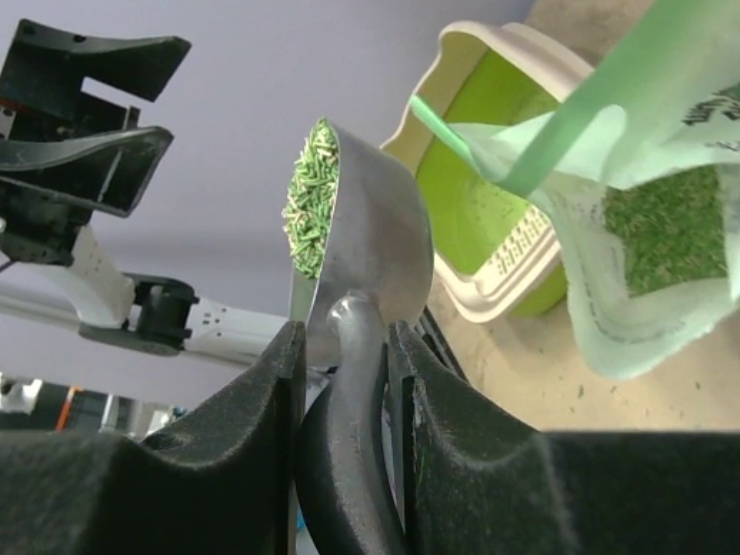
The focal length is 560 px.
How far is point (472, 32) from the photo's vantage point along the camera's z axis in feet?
2.169

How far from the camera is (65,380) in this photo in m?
1.237

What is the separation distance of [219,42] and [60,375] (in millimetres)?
845

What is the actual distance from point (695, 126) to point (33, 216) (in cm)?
48.5

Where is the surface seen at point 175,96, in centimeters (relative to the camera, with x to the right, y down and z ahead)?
(-30.2, -28.1, 85.0)

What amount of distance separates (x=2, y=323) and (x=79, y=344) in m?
0.155

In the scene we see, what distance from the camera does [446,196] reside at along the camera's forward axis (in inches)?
33.63

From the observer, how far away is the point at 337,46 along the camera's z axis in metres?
0.866

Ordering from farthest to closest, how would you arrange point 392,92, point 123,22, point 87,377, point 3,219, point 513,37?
1. point 87,377
2. point 392,92
3. point 123,22
4. point 513,37
5. point 3,219

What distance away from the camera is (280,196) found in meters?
0.969

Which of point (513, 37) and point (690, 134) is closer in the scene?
point (690, 134)

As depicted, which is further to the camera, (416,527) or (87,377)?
(87,377)

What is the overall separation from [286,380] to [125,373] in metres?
1.286

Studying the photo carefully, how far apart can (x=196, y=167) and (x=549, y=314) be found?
0.601 m

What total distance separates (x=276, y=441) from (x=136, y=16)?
862 mm

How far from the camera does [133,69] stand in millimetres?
391

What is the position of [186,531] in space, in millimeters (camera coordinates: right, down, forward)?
(-17, 24, 52)

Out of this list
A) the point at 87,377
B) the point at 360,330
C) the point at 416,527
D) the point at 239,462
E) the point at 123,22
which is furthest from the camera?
the point at 87,377

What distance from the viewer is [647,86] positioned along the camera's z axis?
0.292m

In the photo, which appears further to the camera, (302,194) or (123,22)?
(123,22)

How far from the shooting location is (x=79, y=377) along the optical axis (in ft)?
4.061

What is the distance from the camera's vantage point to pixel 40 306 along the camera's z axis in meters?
0.956

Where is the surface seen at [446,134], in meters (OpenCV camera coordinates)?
(0.045, -0.084, 0.329)
